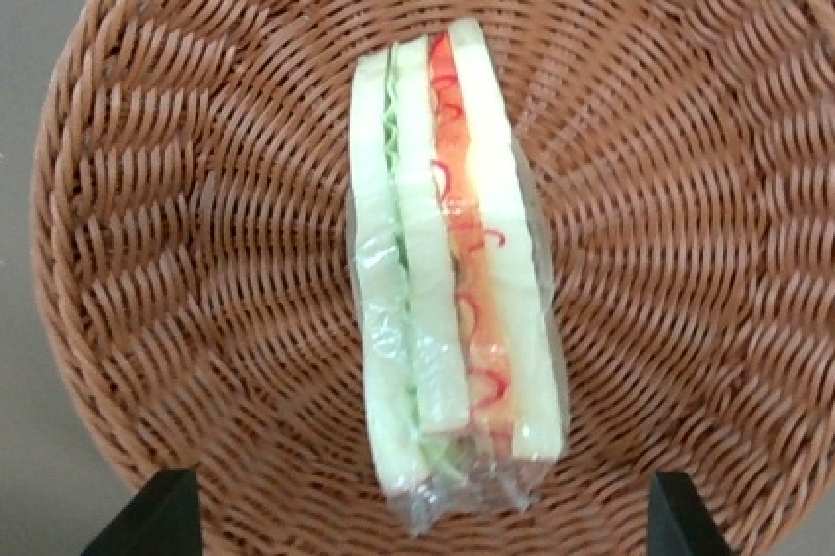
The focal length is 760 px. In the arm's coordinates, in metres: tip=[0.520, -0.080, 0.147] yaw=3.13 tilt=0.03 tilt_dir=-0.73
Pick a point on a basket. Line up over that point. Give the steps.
Basket: at (757, 152)
Going straight down, the gripper lands at: (437, 446)
Error right in the image ≈ 0.110 m
Error up in the image ≈ 0.065 m
Image right, in the arm's axes = (cos(yaw), sin(yaw)) = (cos(3.13), sin(3.13)) = (-1.000, 0.012)
Image up, in the arm's axes = (-sin(yaw), cos(yaw)) = (-0.012, -1.000)
Move = error right * image right + error up * image up = 0.110 * (-1.000, 0.012) + 0.065 * (-0.012, -1.000) = (-0.111, -0.064) m
New position = tip + move = (0.520, -0.080) + (-0.111, -0.064) = (0.409, -0.144) m
Length of the move = sqrt((-0.111)^2 + (-0.064)^2) = 0.128 m
Lined up before the move (within 0.02 m)? 0.128 >= 0.02, so no
